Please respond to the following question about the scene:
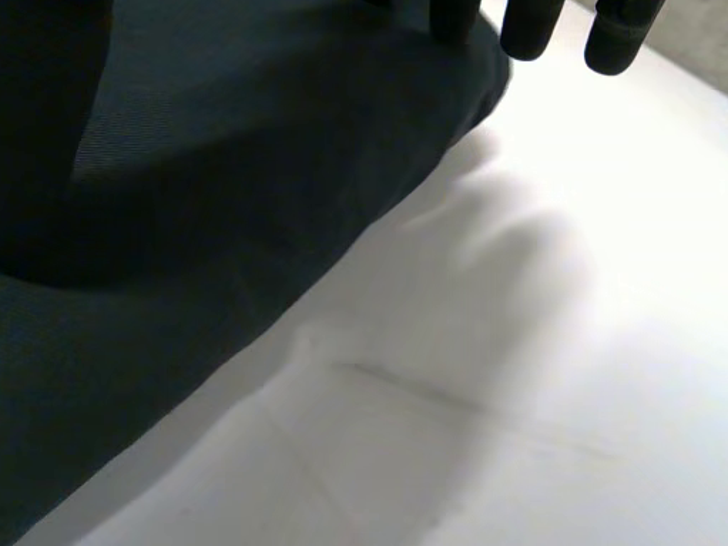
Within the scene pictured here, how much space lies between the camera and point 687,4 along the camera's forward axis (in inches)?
19.76

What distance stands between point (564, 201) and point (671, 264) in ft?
0.168

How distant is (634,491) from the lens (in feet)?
0.494

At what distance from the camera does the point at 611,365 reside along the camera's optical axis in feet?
0.595

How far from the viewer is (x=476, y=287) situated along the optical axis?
7.27 inches

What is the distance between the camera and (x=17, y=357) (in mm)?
80

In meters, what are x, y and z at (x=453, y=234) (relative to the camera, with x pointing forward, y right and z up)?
(0.200, 0.032, 0.014)

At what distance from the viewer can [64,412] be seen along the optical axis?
0.082 metres

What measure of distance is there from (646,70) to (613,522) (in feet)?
1.400

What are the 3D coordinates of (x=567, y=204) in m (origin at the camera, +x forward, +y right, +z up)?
(0.244, 0.088, 0.030)

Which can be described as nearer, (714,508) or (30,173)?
(30,173)

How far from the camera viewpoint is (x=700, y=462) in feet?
0.544

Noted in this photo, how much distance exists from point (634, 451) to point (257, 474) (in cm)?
10.6

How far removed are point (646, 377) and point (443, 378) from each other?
0.075 m

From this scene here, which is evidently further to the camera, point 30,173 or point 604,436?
point 604,436

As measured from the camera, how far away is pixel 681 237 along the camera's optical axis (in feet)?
0.854

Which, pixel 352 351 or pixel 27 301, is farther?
pixel 352 351
